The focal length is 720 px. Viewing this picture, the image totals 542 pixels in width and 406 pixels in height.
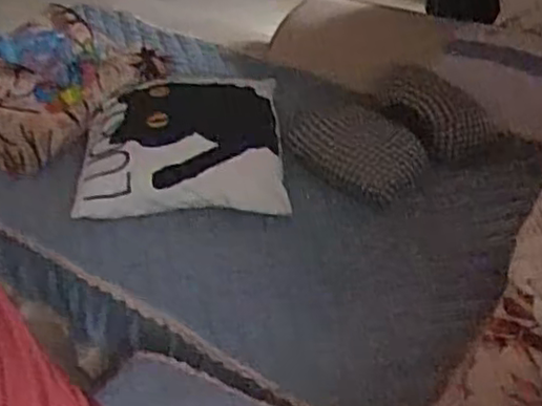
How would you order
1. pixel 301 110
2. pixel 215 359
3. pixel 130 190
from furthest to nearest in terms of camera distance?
pixel 301 110, pixel 130 190, pixel 215 359

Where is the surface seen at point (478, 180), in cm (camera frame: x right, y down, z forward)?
(37.4, -3.9, 132.2)

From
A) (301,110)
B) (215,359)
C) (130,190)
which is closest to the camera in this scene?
(215,359)

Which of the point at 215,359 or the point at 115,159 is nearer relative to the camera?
the point at 215,359

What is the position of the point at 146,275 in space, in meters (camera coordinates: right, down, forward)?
(-0.212, 0.124, 1.224)

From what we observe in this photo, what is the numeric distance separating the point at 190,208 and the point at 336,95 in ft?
1.215

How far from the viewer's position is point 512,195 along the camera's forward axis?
1.301 metres

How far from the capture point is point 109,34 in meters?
1.579

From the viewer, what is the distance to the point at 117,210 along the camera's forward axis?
122.4cm

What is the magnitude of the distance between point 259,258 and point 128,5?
3.600 ft

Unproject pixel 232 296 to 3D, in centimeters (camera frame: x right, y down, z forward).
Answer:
(-6.5, 15.8, 121.8)

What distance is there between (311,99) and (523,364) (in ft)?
2.213

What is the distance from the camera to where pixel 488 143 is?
135.9cm

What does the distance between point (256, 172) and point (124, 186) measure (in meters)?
0.228

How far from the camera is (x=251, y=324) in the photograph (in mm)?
1208

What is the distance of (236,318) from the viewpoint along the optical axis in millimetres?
1210

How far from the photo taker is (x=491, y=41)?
1.469 metres

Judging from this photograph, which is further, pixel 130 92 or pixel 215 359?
pixel 130 92

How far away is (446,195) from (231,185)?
391 mm

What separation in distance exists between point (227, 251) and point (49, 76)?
49.1cm

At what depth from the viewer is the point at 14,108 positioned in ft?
4.314

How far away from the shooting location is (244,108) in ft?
4.575

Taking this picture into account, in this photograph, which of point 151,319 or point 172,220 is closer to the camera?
point 151,319
